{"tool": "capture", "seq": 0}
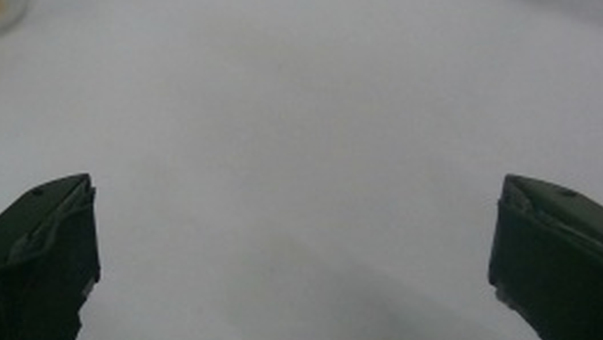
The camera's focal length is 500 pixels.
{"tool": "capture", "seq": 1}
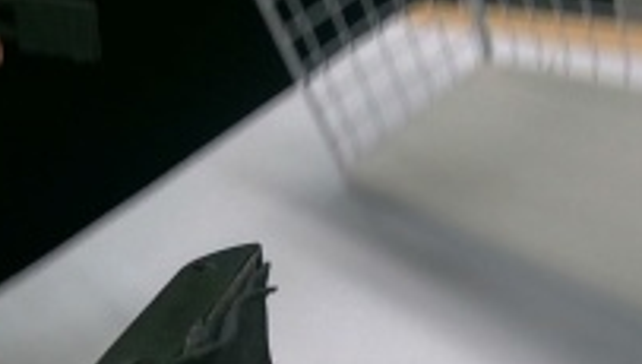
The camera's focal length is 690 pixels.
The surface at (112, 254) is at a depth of 519 millimeters.
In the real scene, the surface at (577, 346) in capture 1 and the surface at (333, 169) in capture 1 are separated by 242 millimeters, point to point.
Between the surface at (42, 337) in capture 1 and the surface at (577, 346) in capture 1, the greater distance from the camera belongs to the surface at (42, 337) in capture 1.
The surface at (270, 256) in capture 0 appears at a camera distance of 137 millimeters.
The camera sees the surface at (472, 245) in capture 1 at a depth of 368 millimeters.
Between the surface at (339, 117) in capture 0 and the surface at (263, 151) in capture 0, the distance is 27 millimeters.
